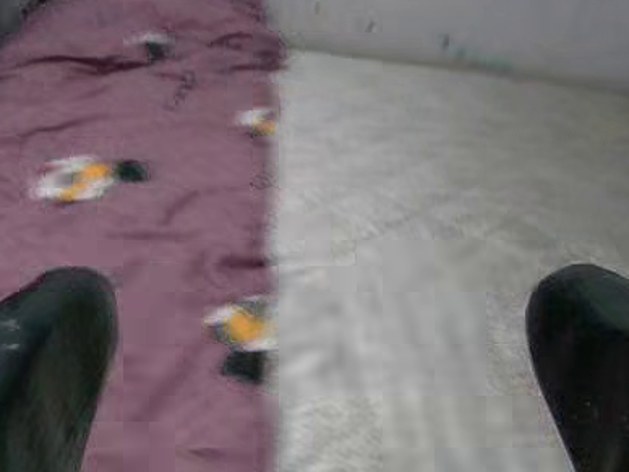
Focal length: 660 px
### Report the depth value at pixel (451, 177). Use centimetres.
about 99.1 cm

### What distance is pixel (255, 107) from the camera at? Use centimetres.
about 103.4 cm

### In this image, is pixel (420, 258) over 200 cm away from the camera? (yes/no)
no

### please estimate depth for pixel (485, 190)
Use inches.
about 38.3 in

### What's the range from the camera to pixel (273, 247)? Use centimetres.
about 77.0 cm

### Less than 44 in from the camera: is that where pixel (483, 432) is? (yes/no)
yes

